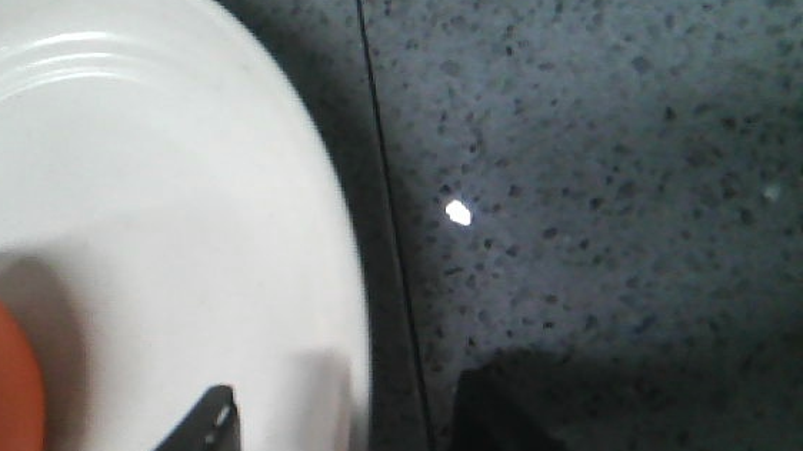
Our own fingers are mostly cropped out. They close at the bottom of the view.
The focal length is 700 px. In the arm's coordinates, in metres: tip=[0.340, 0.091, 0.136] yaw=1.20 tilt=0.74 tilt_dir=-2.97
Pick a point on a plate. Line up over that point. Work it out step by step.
Plate: at (106, 156)
Spot straight below the gripper: (359, 431)
Gap right in the picture: about -0.073 m
Gap up in the picture: about 0.067 m
Picture right, in the arm's axes = (cos(yaw), sin(yaw)) = (cos(1.20), sin(1.20)) = (0.362, 0.932)
Picture up, in the arm's axes = (-sin(yaw), cos(yaw)) = (-0.932, 0.362)
Move = gap right * picture right + gap up * picture up = -0.073 * (0.362, 0.932) + 0.067 * (-0.932, 0.362) = (-0.089, -0.044) m
New position = tip + move = (0.340, 0.091) + (-0.089, -0.044) = (0.251, 0.047) m
Distance to move = sqrt((-0.089)^2 + (-0.044)^2) = 0.099 m
Lined up before the move (within 0.02 m)? 0.099 >= 0.02, so no
